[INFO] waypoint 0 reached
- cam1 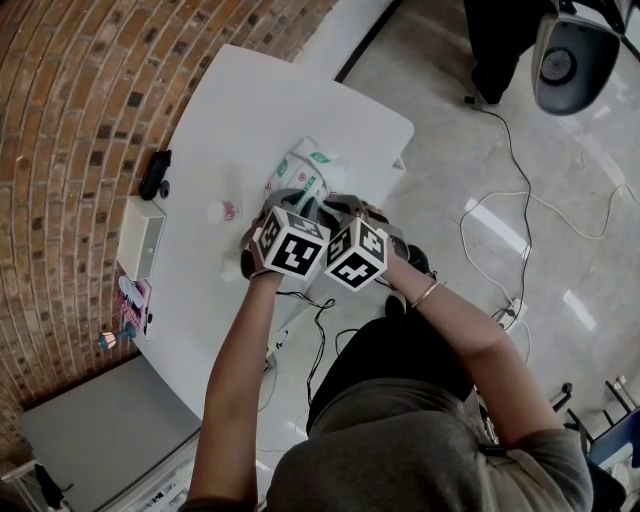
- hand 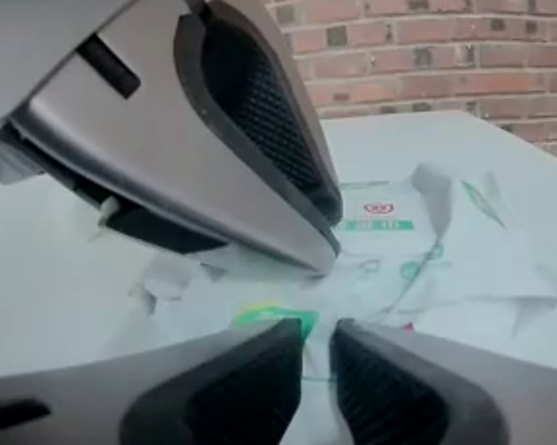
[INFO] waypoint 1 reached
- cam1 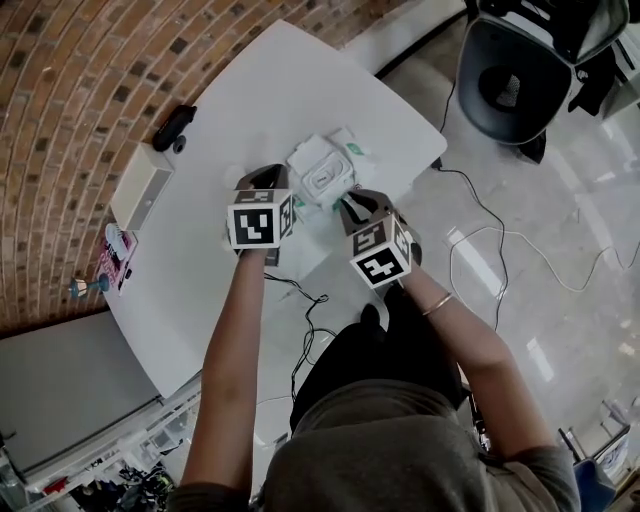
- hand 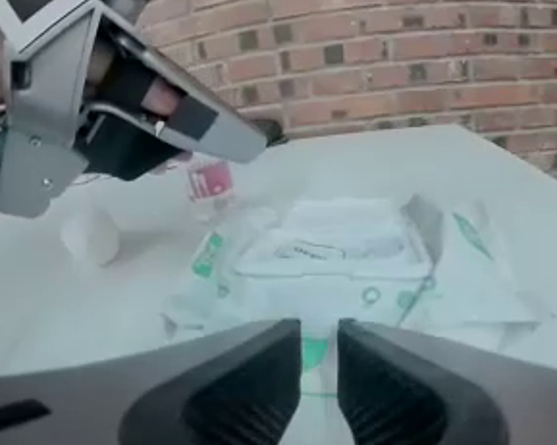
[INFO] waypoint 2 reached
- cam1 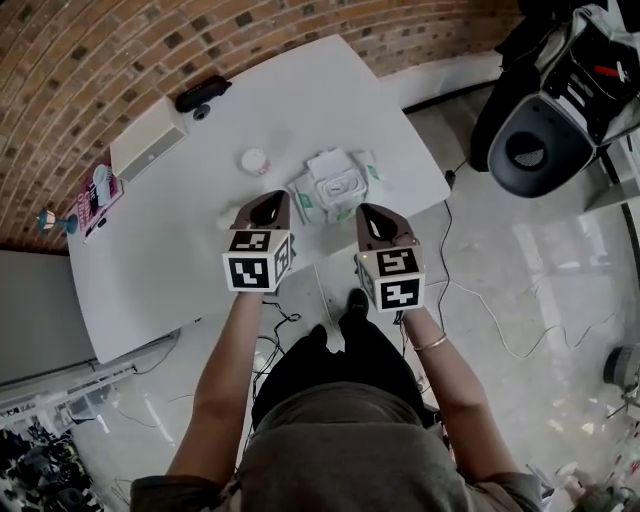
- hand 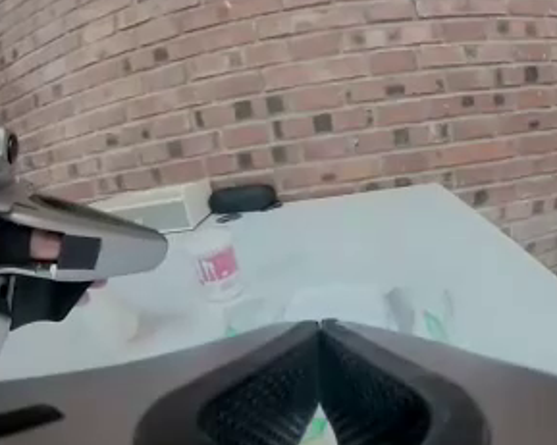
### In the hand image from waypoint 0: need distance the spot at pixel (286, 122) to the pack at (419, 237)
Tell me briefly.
It comes to 0.072 m.

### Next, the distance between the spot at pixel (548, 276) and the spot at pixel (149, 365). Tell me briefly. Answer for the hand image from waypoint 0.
Around 0.135 m.

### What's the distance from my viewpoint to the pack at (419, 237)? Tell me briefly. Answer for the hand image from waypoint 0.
The pack at (419, 237) sits about 0.106 m away.

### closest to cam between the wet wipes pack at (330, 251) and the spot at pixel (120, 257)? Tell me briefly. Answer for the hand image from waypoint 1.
The wet wipes pack at (330, 251) is the nearer one.

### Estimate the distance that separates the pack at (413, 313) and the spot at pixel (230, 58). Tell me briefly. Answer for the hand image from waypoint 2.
The distance is about 0.630 m.

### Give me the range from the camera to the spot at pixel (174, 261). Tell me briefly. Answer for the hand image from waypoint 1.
The camera is 0.255 m from the spot at pixel (174, 261).

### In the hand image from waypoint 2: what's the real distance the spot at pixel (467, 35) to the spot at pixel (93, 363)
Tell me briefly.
About 0.857 m.

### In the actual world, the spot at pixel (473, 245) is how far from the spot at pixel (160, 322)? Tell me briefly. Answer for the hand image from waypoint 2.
Around 0.396 m.

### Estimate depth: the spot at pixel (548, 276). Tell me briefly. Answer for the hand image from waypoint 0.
Looks like 0.086 m.

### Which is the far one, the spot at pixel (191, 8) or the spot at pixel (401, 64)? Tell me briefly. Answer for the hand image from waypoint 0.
I'd go with the spot at pixel (401, 64).

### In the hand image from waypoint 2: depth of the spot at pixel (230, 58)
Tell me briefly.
It's 0.598 m away.

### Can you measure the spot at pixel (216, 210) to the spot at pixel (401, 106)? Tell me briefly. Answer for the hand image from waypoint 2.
Estimated: 0.487 m.

